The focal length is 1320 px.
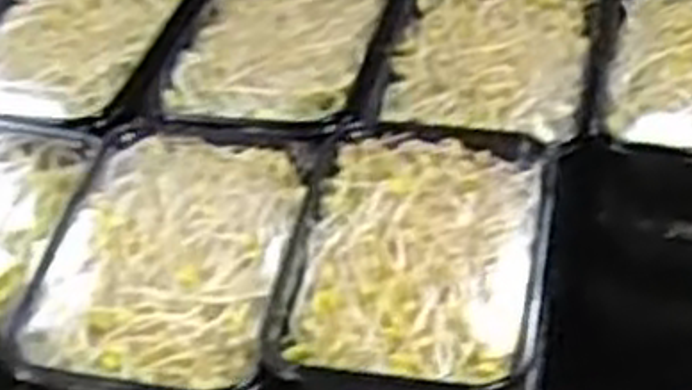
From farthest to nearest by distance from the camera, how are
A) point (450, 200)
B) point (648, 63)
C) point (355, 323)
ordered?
point (648, 63)
point (450, 200)
point (355, 323)

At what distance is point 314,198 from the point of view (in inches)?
26.59

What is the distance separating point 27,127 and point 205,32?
0.139m

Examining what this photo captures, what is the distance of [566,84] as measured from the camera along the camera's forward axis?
750 millimetres

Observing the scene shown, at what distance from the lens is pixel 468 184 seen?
67.5cm

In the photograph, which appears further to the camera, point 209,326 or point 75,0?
point 75,0

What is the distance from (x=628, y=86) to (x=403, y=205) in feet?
0.523

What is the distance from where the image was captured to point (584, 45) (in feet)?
2.557

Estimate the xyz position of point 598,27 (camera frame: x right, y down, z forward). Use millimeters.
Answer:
(151, -100, 789)

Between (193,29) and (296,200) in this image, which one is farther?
(193,29)

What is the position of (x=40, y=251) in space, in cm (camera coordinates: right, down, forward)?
(-15.3, 2.9, 66.5)

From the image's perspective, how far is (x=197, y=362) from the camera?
0.602 metres

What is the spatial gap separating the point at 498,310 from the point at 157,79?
27.9 centimetres

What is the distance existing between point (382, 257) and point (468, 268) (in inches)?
1.63

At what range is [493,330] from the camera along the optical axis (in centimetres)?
59.8

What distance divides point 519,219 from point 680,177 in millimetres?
104

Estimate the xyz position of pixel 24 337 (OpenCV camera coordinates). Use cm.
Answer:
(-15.0, 6.7, 61.8)

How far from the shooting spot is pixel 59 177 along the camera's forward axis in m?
0.714

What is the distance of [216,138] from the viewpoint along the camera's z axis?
72.2 centimetres

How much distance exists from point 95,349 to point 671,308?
355 millimetres

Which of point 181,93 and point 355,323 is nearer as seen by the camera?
point 355,323

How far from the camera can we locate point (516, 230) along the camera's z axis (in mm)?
649

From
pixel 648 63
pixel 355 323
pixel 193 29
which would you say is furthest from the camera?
pixel 193 29
